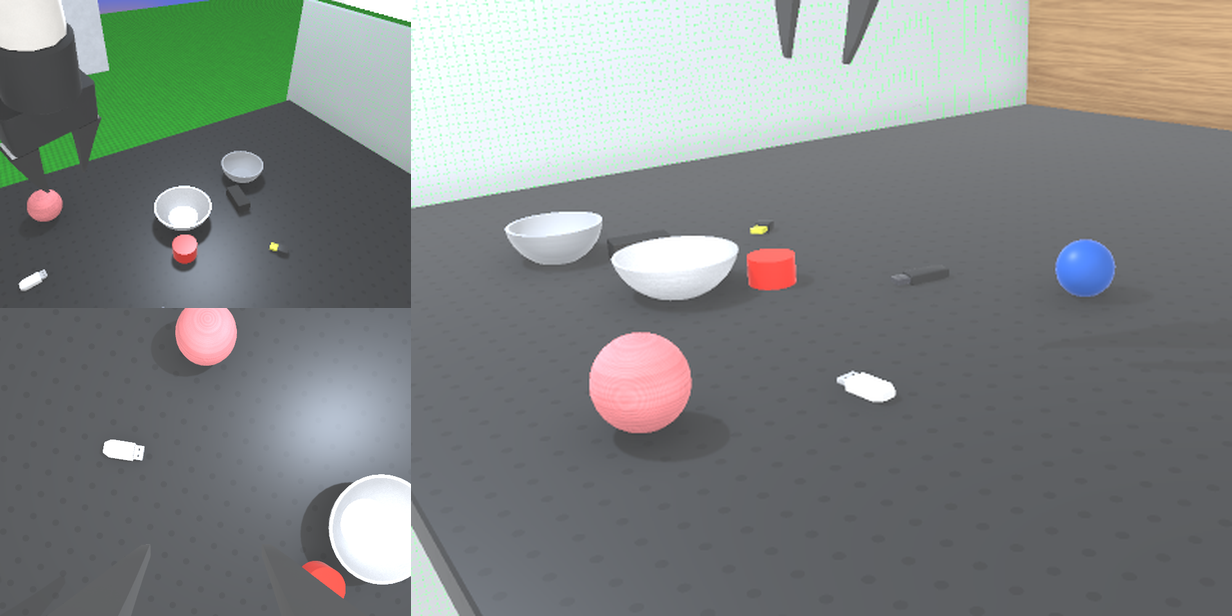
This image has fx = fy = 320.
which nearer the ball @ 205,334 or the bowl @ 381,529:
The ball.
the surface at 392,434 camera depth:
32.5 cm.
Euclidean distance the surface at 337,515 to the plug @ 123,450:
21.9 cm.
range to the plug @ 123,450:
30.4 cm.
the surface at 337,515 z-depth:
31.0 cm.
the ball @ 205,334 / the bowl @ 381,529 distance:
25.6 cm.
